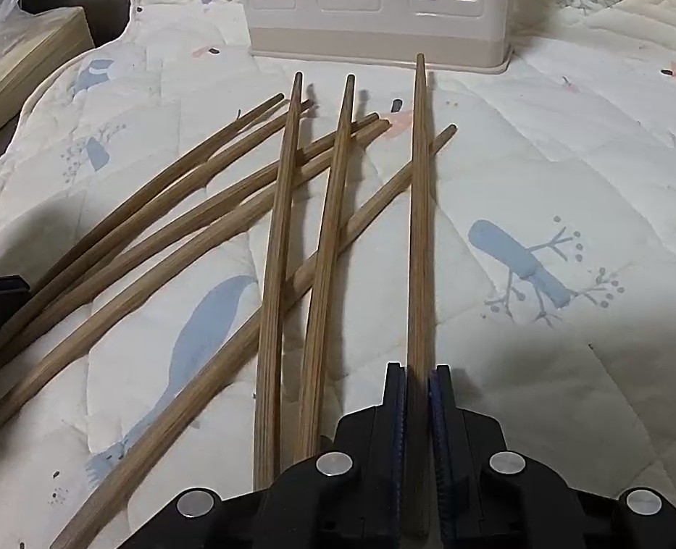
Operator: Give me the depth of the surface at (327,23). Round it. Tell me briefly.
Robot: Estimated at 26 cm.
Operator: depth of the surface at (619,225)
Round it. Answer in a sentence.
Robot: The surface at (619,225) sits about 15 cm away.
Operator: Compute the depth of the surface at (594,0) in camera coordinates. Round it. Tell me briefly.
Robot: 25 cm from the camera.
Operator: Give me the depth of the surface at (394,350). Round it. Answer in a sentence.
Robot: It's roughly 14 cm from the lens.
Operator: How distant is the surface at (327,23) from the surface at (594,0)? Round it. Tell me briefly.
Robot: 20 cm or so.
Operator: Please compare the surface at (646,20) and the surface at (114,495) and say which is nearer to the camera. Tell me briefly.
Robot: Looks like the surface at (114,495).
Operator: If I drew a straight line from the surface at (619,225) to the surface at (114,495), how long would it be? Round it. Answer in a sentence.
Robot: I'd say 21 cm.
